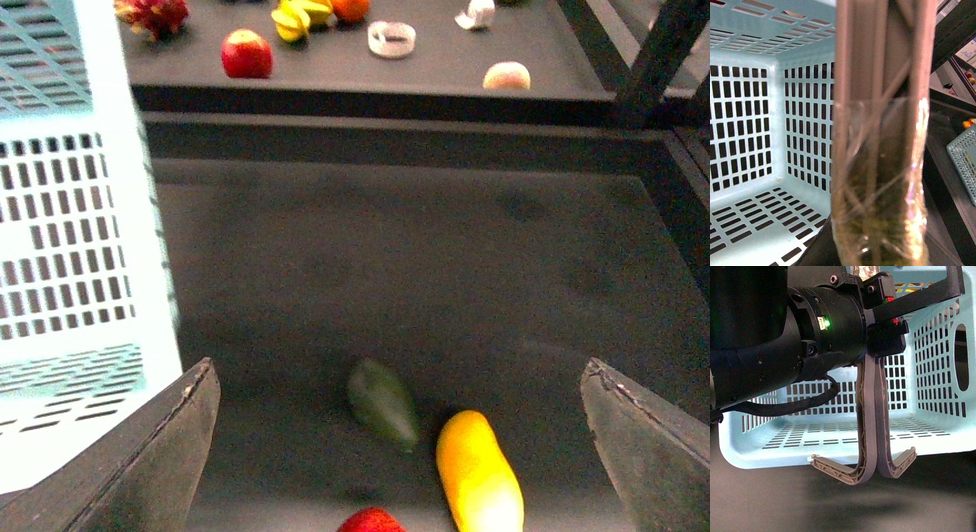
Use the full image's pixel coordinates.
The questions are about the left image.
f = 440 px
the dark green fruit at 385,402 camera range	0.422m
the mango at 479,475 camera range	0.376m
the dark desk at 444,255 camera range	0.580m
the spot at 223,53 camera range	0.806m
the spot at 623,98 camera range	0.665m
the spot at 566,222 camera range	0.615m
